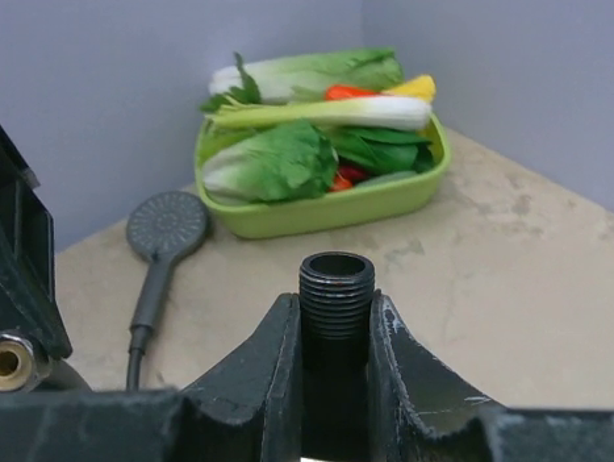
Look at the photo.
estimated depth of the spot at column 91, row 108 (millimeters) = 745
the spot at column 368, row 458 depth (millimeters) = 45
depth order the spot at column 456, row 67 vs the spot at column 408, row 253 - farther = spot at column 456, row 67
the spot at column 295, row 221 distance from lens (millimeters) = 704
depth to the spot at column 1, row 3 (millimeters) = 624
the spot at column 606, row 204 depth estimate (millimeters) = 702
